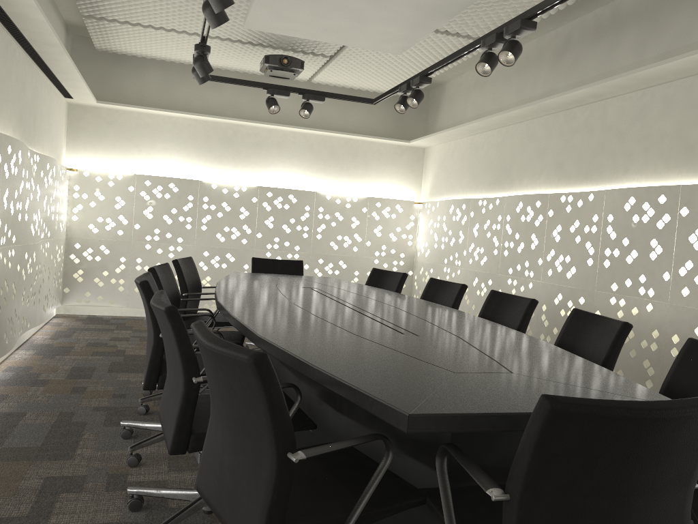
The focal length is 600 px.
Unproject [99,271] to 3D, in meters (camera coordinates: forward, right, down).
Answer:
(5.81, -2.40, 0.09)

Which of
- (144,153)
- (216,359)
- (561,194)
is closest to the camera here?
(216,359)

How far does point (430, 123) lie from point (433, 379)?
5.56 metres

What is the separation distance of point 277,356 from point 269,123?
463cm

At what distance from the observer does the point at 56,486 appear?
7.27 feet

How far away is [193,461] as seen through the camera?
2.54 metres

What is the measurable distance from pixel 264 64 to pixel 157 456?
3307mm

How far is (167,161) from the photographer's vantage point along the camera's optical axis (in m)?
6.05

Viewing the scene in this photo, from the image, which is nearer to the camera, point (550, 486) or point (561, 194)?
point (550, 486)

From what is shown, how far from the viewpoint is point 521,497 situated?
3.61 ft

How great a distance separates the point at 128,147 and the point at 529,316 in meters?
4.49

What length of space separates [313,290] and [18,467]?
5.76ft

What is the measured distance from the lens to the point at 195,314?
2880 millimetres

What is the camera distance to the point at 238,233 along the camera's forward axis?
630cm

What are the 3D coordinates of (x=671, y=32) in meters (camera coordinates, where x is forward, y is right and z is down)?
(3.52, 1.88, -1.33)

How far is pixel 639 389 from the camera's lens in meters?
1.60

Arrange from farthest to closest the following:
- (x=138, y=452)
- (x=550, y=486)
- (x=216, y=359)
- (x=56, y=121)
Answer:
(x=56, y=121) > (x=138, y=452) > (x=216, y=359) > (x=550, y=486)

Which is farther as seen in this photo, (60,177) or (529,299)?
(60,177)

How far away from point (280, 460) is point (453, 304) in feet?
8.13

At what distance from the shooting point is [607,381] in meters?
1.66

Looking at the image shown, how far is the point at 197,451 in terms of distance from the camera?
1.82 m

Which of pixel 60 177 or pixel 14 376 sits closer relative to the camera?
pixel 14 376

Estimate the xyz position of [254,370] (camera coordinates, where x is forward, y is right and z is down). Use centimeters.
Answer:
(121, -19, 22)
